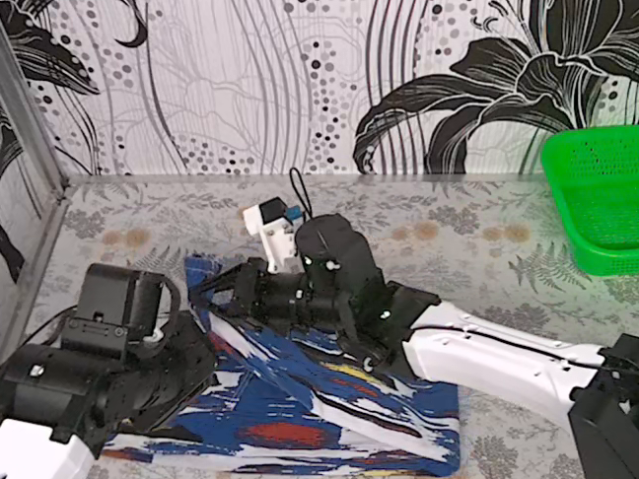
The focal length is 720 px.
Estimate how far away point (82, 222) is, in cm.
118.4
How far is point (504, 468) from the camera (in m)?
0.911
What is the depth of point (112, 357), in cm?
54.9
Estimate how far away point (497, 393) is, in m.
0.613
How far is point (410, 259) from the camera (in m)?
1.123
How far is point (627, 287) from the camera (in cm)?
109.1
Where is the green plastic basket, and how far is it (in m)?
(624, 202), 1.194 m
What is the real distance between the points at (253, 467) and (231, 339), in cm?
19.5
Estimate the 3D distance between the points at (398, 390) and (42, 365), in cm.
51.2
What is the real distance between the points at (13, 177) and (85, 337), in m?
0.716
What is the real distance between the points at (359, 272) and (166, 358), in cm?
19.3
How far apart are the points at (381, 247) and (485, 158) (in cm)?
26.2
